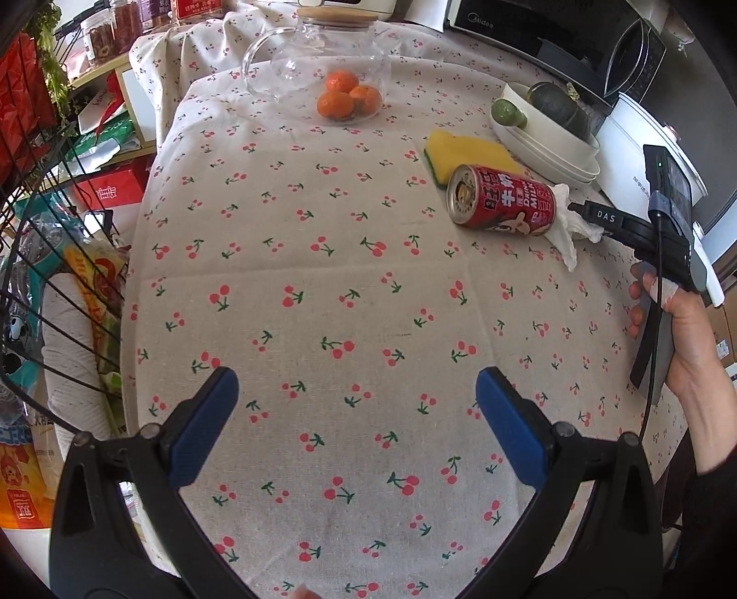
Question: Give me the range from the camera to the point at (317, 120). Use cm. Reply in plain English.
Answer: 26.4 centimetres, roughly.

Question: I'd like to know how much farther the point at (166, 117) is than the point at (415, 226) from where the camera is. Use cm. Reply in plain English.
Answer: About 9.9 centimetres further away.

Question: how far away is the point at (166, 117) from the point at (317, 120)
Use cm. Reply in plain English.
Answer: It's about 27.0 centimetres.

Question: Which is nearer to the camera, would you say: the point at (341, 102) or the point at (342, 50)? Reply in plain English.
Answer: The point at (341, 102), by the look of it.

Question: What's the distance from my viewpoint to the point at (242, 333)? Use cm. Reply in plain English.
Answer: Approximately 15.2 centimetres.

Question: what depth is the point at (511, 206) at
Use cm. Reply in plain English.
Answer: About 18.2 centimetres.

